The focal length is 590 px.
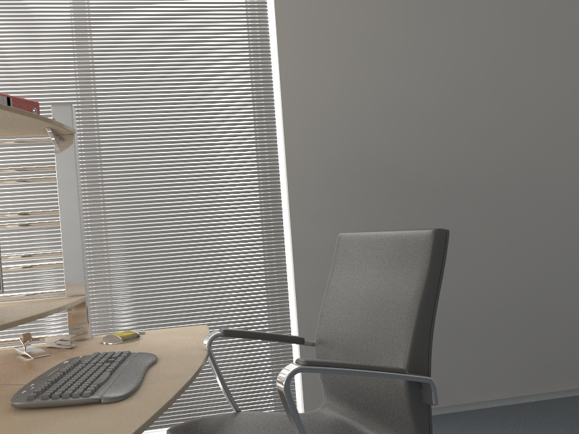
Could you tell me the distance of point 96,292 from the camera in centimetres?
297

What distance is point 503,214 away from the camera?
336cm

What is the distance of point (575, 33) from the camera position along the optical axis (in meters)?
3.48

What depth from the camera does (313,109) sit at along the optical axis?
10.3 feet

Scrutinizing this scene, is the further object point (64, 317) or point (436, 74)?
point (436, 74)

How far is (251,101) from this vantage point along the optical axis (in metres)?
3.15

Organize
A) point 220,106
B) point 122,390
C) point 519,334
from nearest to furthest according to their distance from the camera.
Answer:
1. point 122,390
2. point 220,106
3. point 519,334

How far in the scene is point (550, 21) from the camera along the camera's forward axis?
345 cm

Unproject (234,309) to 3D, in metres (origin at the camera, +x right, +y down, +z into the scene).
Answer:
(-0.29, 0.49, 3.11)

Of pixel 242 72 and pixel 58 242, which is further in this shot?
pixel 242 72

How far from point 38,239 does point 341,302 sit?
182 centimetres

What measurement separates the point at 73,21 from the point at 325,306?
208 cm

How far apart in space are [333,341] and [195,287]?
145 centimetres

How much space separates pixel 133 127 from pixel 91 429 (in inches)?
85.7

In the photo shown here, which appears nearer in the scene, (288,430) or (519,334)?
(288,430)

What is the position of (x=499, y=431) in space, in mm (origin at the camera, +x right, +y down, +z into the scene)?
(1025, 1053, 2906)

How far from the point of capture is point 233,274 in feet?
10.2

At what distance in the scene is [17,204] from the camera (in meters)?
2.91

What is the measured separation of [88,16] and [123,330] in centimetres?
160

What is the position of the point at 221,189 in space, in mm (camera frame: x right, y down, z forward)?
(-358, -143, 3109)

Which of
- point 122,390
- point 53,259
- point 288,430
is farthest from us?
point 53,259

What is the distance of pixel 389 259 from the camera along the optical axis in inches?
64.1

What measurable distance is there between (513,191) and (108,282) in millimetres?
2261
